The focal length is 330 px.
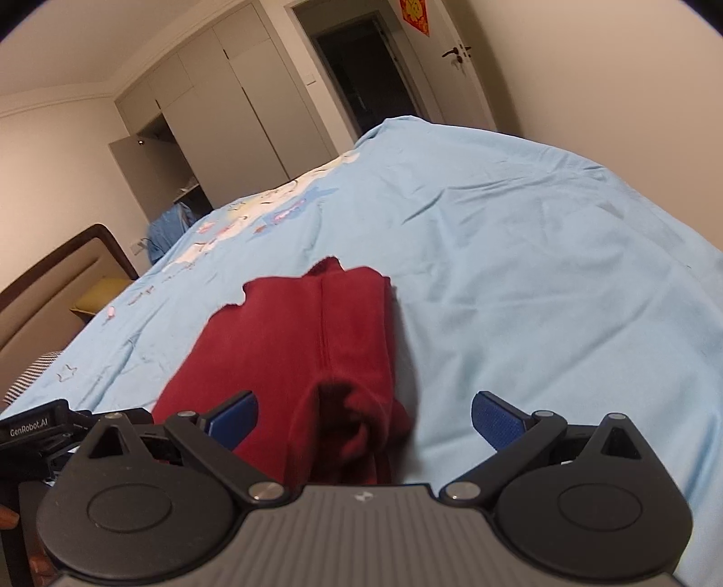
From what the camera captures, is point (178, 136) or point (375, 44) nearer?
point (178, 136)

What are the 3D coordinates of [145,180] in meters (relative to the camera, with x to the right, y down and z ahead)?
(-2.196, -1.316, 2.612)

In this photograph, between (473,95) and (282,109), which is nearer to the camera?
(473,95)

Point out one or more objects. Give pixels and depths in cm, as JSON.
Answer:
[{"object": "door", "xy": [457, 63], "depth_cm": 172.7}]

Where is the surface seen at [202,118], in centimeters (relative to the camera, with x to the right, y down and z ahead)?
(-151.1, -178.9, 244.4)

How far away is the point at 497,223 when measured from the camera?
1.058 ft

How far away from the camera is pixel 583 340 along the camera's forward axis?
0.172 meters

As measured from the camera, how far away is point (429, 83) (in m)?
2.380

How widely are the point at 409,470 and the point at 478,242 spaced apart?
22.8 cm

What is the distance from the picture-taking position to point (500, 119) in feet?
7.281

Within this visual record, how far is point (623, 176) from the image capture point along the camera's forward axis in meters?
1.238

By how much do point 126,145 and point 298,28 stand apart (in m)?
1.997

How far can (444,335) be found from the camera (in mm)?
238

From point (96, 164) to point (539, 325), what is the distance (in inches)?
133.27

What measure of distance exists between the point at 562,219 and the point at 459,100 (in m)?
2.358

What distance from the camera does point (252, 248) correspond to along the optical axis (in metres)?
0.734

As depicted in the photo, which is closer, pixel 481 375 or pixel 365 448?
pixel 365 448

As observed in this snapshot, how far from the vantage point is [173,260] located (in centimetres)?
134.0
